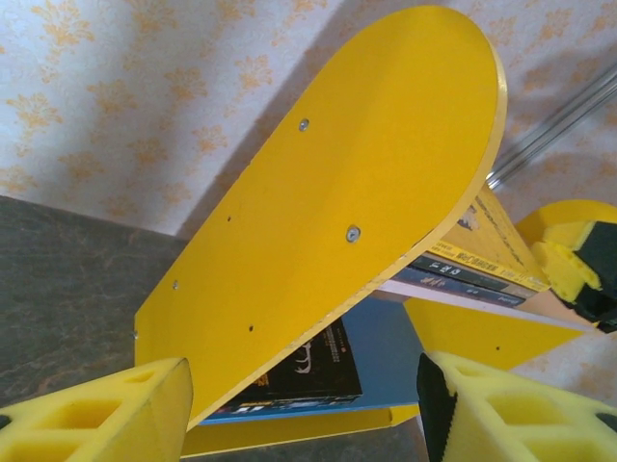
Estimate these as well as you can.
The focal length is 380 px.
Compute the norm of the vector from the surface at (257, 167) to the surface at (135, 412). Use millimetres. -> 331 millimetres
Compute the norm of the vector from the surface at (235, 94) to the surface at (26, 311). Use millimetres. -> 392 millimetres
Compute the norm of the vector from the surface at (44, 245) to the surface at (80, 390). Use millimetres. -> 573 millimetres
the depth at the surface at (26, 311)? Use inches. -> 18.6 inches
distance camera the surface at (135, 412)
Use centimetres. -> 6.5 centimetres
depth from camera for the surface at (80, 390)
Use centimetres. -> 7.3 centimetres
